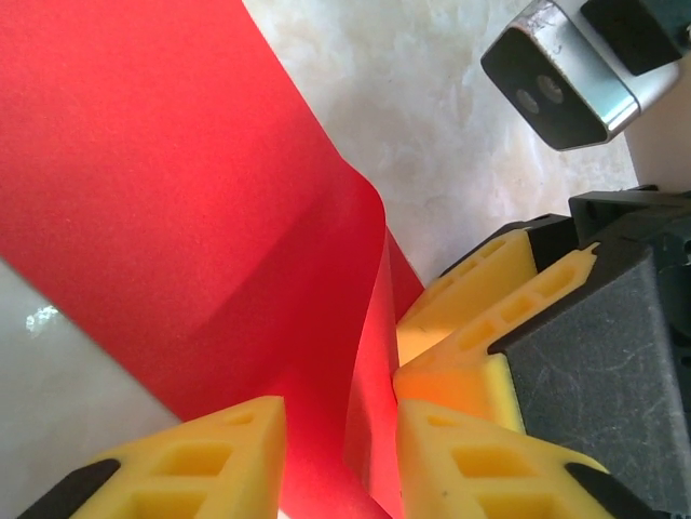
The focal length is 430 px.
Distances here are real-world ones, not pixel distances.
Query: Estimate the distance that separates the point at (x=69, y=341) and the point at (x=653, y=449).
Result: around 12.3 centimeters
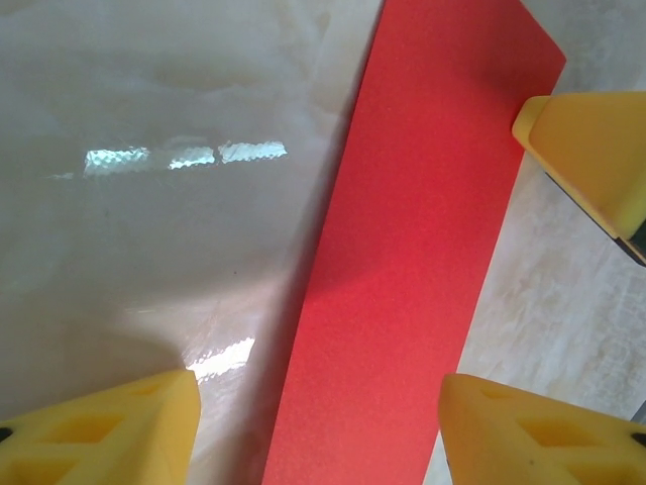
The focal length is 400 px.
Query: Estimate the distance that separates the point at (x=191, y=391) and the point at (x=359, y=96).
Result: around 8.4 centimeters
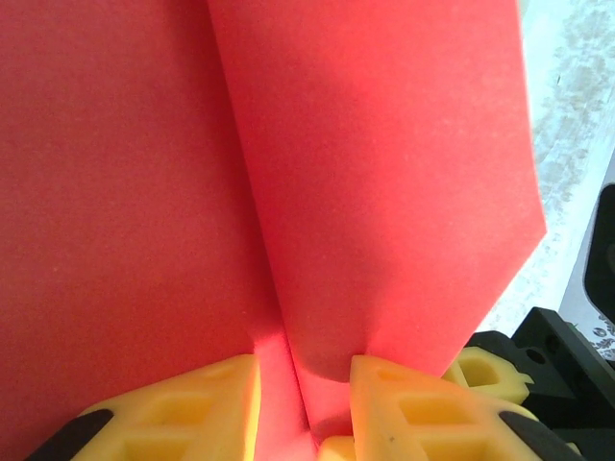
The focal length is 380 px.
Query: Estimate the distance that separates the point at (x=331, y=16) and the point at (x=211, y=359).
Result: around 7.3 centimeters
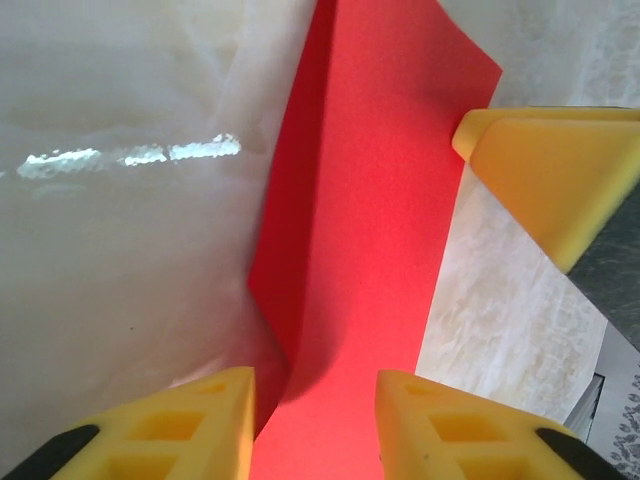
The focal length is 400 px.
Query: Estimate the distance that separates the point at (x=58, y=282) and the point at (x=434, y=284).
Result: around 13.7 centimeters
